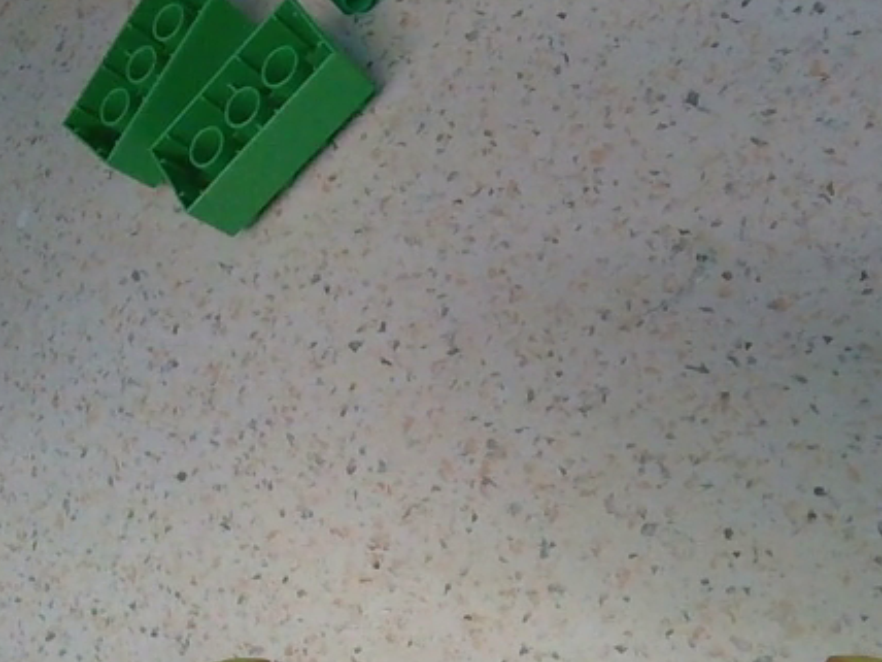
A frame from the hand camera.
Would a gripper starting at the right edge of the image have less or more risk of hitting the green lego located at 182,31 than one at the left edge?
less
Which way must the camera pan, left or right, for the green lego located at 182,31 to arrive at the middle of the frame?
left
